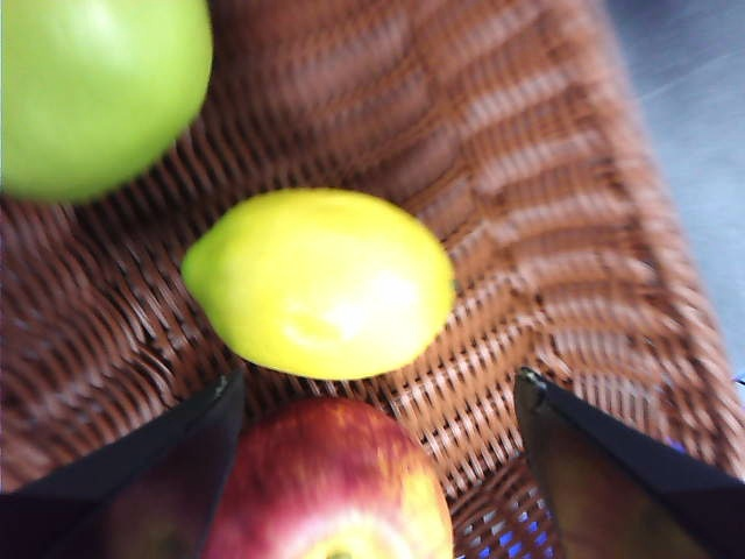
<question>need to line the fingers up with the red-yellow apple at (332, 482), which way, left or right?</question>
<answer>left</answer>
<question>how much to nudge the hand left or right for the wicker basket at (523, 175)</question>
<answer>right: 5.1 cm</answer>
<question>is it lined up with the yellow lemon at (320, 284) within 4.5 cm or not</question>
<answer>yes</answer>
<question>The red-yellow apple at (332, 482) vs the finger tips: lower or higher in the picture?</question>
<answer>lower</answer>
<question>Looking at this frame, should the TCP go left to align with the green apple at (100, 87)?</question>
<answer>yes</answer>
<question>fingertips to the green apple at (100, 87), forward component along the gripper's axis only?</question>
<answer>about 1.2 cm</answer>
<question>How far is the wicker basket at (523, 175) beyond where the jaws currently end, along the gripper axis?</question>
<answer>about 7.7 cm</answer>
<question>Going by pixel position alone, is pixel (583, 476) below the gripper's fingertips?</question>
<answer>yes</answer>
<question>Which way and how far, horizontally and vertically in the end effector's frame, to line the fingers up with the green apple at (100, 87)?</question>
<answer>left: 6.3 cm; up: 7.0 cm</answer>
